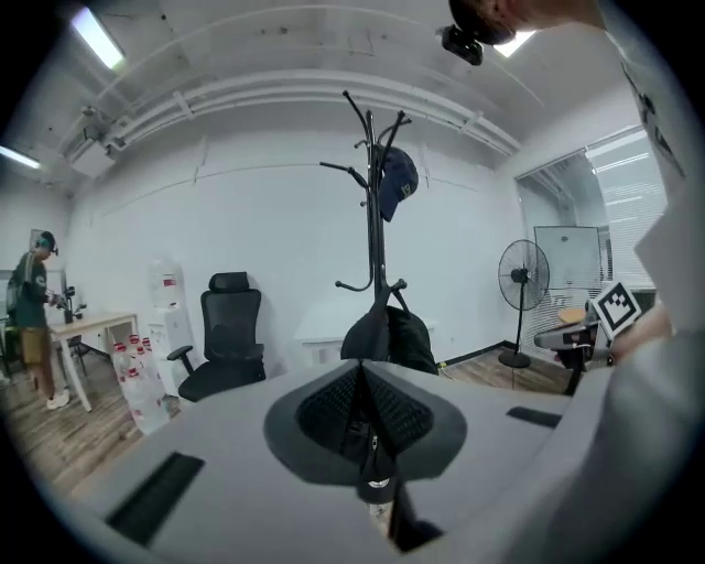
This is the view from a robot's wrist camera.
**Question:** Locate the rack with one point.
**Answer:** 371,198

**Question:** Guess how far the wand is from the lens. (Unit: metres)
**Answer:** not found

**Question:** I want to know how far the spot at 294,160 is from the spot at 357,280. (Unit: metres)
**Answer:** 1.27

